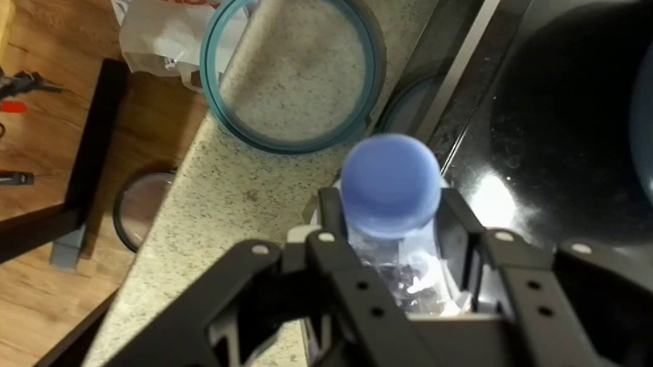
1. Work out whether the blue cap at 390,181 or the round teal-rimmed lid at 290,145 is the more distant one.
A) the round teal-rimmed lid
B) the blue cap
A) the round teal-rimmed lid
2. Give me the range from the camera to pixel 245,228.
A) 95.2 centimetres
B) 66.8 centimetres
B) 66.8 centimetres
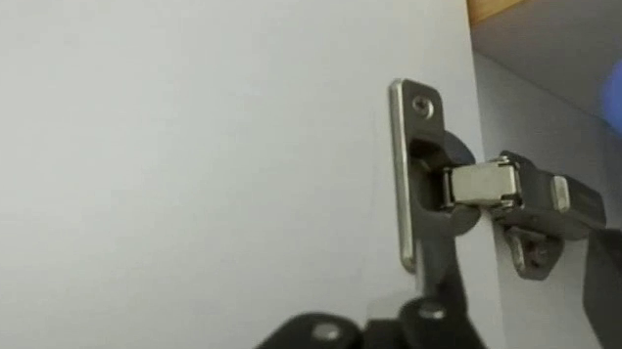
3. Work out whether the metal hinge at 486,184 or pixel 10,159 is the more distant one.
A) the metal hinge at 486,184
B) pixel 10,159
A) the metal hinge at 486,184
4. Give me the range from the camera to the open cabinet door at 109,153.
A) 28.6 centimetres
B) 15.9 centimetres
B) 15.9 centimetres
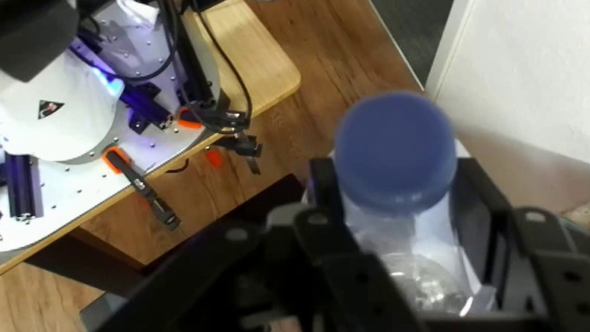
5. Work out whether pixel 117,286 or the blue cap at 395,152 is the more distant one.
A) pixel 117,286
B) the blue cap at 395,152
A) pixel 117,286
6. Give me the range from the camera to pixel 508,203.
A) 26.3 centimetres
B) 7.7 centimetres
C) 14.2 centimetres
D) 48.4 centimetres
C) 14.2 centimetres
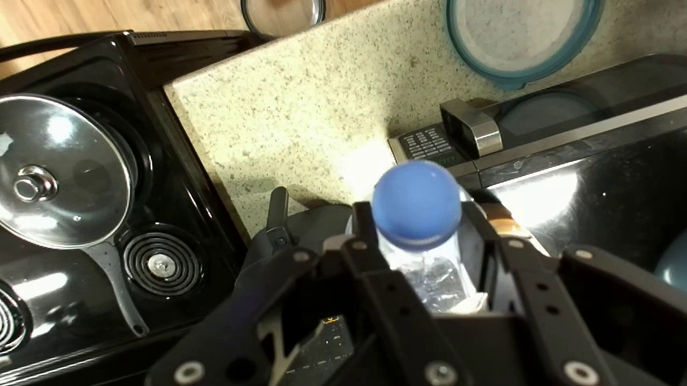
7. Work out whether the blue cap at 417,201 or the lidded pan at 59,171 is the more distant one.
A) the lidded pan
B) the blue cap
A) the lidded pan
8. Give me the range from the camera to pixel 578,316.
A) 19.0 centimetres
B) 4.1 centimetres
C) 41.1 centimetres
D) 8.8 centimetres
D) 8.8 centimetres
